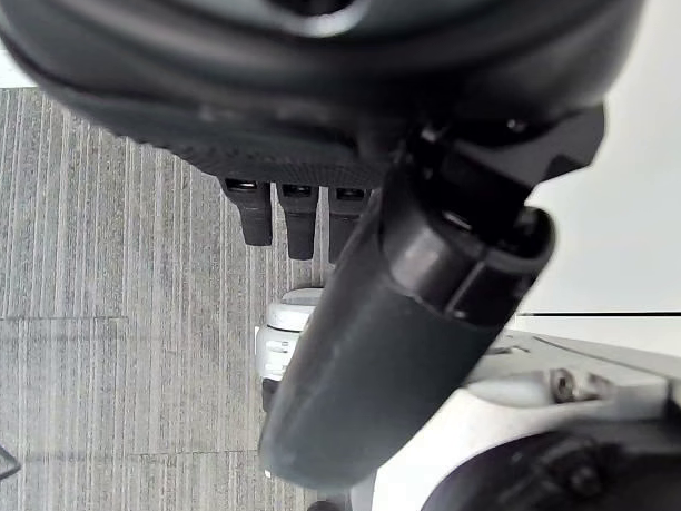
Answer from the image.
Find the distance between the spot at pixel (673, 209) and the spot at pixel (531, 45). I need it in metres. 0.334 m
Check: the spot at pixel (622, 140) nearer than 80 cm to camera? yes
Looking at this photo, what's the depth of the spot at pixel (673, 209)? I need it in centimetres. 26.7 cm
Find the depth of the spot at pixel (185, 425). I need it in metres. 0.589 m
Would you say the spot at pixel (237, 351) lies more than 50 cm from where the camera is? yes
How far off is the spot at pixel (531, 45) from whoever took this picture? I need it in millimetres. 42 mm
